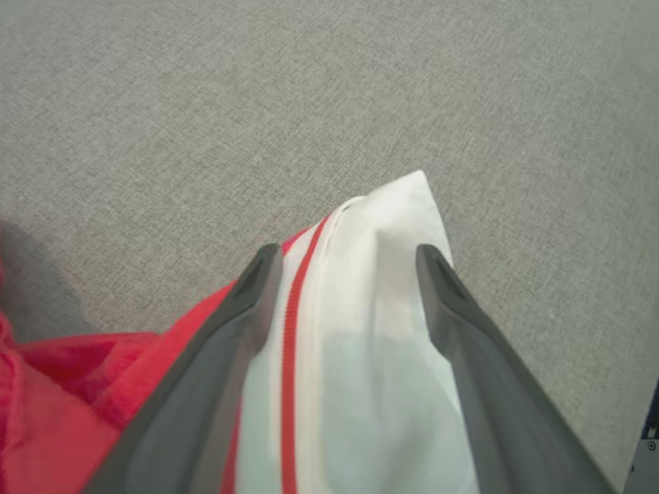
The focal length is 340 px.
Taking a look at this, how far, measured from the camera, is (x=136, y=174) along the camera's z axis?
0.14 metres

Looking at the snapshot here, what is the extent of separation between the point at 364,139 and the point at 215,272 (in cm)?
8.9

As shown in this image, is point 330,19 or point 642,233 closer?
point 642,233

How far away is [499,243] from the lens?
0.459 feet

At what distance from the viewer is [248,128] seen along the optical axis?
0.16 meters

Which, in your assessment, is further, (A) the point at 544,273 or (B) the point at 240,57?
(B) the point at 240,57

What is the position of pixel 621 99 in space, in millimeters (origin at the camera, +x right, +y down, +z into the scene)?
(162, -81, 174)

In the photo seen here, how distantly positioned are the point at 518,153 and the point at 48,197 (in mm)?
206

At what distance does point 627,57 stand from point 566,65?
4.7 cm

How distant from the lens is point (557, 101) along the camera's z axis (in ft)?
0.56

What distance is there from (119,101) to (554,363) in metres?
0.22

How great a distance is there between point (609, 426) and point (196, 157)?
0.649 feet

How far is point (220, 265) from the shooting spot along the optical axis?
0.440ft

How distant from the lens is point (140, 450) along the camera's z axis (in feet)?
0.18

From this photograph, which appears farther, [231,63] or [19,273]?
[231,63]

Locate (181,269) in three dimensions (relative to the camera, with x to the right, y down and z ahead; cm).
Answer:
(-5.7, 0.9, 13.2)

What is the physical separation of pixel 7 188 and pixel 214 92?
0.10 meters

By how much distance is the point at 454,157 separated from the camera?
155 mm

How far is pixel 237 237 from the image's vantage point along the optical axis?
0.455 ft

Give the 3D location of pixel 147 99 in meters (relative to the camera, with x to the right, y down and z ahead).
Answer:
(-0.088, -0.072, 0.162)

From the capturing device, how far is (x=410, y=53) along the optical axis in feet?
0.59
